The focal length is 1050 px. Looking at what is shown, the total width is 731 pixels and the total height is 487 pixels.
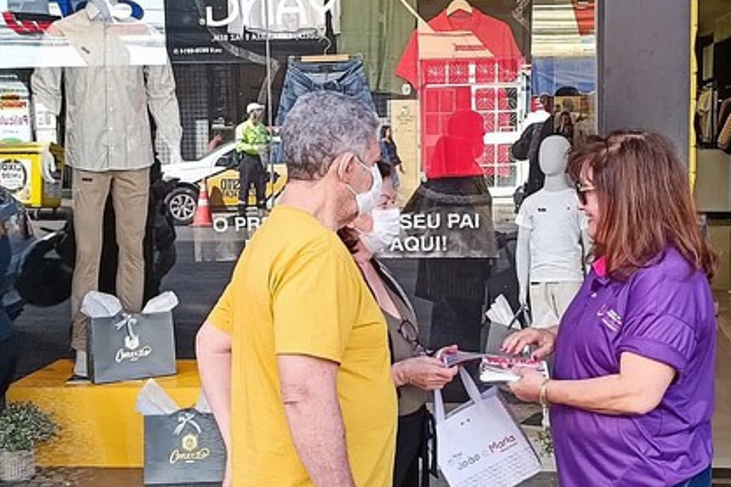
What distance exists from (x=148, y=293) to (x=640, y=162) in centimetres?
321

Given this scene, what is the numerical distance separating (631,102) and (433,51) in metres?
1.45

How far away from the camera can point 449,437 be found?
244 cm

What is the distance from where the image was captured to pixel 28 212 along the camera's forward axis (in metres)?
4.86

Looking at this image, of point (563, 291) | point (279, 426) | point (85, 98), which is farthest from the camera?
point (85, 98)

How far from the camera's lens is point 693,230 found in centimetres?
208

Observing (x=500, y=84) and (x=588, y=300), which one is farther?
(x=500, y=84)

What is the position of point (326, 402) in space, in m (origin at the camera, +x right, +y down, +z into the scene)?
(-0.06, 0.27, 1.79)

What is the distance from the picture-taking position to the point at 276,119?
4824 millimetres

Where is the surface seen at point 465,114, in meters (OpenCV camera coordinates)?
(0.44, -0.57, 4.63)

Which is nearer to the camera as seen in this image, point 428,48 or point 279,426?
point 279,426

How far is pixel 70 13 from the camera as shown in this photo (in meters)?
4.91

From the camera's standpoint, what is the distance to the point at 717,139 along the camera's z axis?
535 inches

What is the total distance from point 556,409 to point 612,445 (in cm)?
17

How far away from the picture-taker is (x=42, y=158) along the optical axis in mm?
4866

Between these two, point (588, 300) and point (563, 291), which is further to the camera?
point (563, 291)

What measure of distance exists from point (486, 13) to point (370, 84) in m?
0.61

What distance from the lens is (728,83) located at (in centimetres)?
1547

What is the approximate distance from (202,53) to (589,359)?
3266 millimetres

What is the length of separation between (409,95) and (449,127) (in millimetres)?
243

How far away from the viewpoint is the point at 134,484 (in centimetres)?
407

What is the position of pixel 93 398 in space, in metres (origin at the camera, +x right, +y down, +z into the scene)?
(-1.08, 0.62, 4.29)

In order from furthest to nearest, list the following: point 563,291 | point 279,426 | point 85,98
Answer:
point 85,98 > point 563,291 > point 279,426
